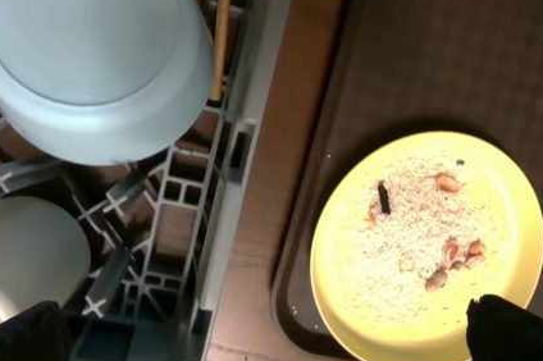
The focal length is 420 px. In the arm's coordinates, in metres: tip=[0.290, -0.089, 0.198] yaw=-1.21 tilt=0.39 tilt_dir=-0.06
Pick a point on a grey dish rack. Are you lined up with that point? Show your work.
Grey dish rack: pixel (158, 255)
Where the gripper would land: (223, 221)
Offset right in the picture ≈ -0.039 m
Offset up in the picture ≈ -0.043 m
Picture right, in the arm's axes = (cos(yaw), sin(yaw)) = (cos(-1.21), sin(-1.21)) = (0.353, -0.936)
Picture up, in the arm's axes = (-sin(yaw), cos(yaw)) = (0.936, 0.353)
Move = offset right × picture right + offset up × picture up = -0.039 × (0.353, -0.936) + (-0.043) × (0.936, 0.353) = (-0.054, 0.021) m
Target = tip + move = (0.290, -0.089) + (-0.054, 0.021) = (0.236, -0.068) m
Length of the move = √((-0.054)² + 0.021²) = 0.058 m
Lined up (within 0.02 m)? 0.058 ≥ 0.02, so no
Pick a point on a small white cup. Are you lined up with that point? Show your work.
Small white cup: pixel (12, 264)
Where the gripper would land: (223, 221)
Offset right in the picture ≈ -0.102 m
Offset up in the picture ≈ -0.023 m
Picture right, in the arm's axes = (cos(yaw), sin(yaw)) = (cos(-1.21), sin(-1.21)) = (0.353, -0.936)
Picture up, in the arm's axes = (-sin(yaw), cos(yaw)) = (0.936, 0.353)
Move = offset right × picture right + offset up × picture up = -0.102 × (0.353, -0.936) + (-0.023) × (0.936, 0.353) = (-0.058, 0.087) m
Target = tip + move = (0.290, -0.089) + (-0.058, 0.087) = (0.232, -0.002) m
Length of the move = √((-0.058)² + 0.087²) = 0.105 m
Lined up (within 0.02 m)? 0.105 ≥ 0.02, so no
